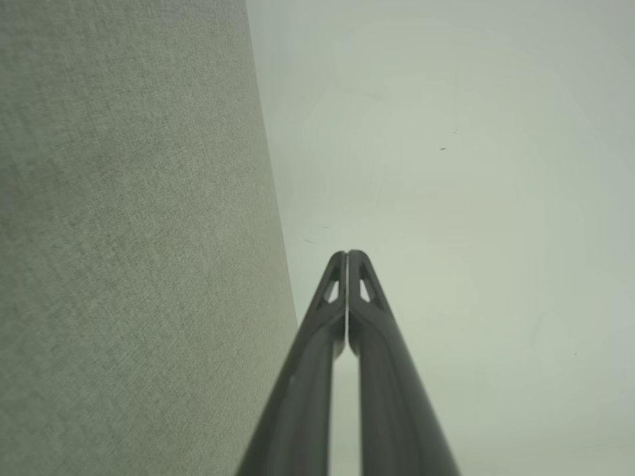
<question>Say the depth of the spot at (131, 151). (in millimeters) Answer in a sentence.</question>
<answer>The camera is separated from the spot at (131, 151) by 190 mm.</answer>
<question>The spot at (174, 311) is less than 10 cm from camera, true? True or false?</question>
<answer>false</answer>
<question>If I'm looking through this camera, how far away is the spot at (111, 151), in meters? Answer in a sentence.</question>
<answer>The estimated depth of the spot at (111, 151) from the camera is 0.176 m.</answer>
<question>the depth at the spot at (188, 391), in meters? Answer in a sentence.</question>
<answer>The distance from the camera to the spot at (188, 391) is 0.237 m.</answer>
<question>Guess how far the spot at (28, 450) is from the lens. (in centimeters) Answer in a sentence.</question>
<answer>The camera sees the spot at (28, 450) at a depth of 12.9 cm.</answer>
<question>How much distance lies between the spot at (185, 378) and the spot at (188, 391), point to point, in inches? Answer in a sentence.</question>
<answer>In the real scene, the spot at (185, 378) and the spot at (188, 391) are separated by 0.5 in, point to point.</answer>
